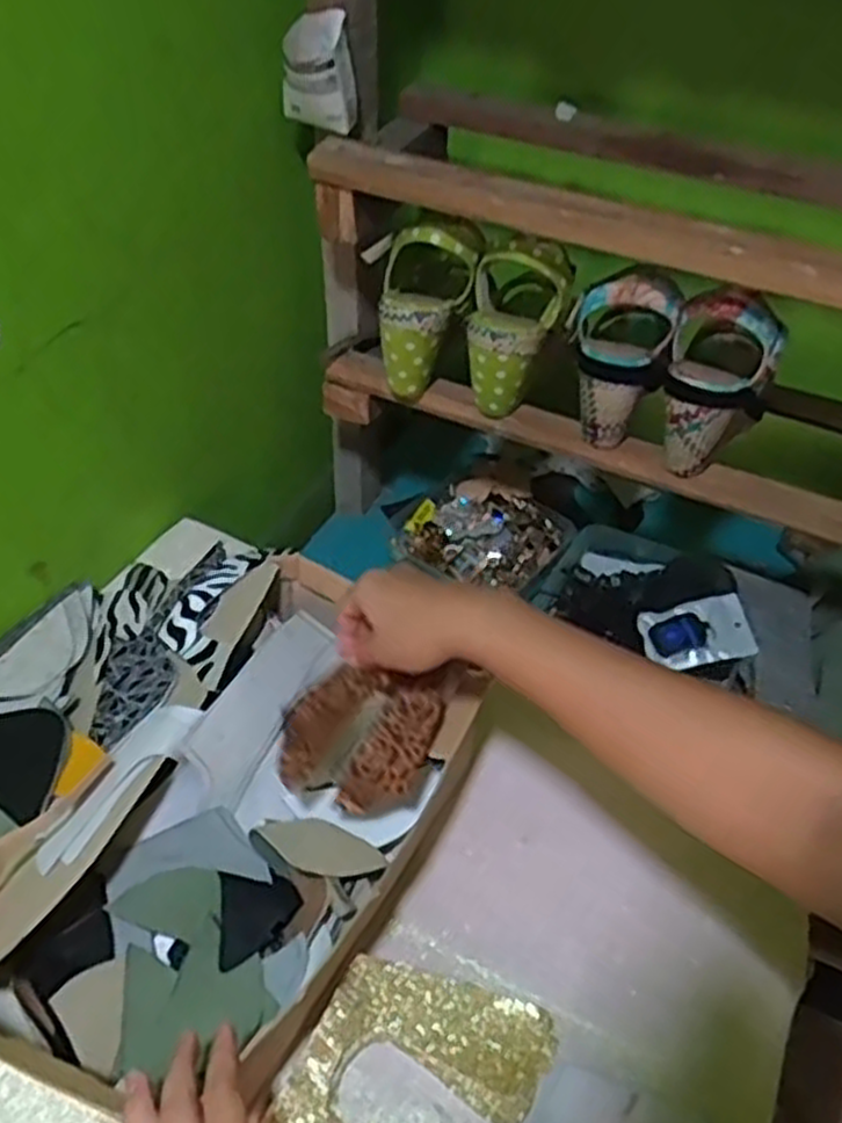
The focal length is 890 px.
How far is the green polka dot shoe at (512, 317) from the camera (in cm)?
75.0
